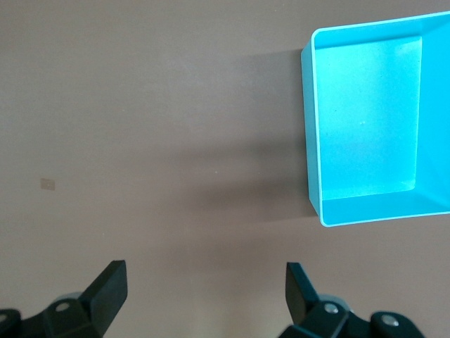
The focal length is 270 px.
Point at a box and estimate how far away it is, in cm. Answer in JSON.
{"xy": [377, 77], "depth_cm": 51.1}
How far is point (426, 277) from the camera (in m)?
0.603
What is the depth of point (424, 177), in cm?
53.4
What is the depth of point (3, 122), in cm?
53.5
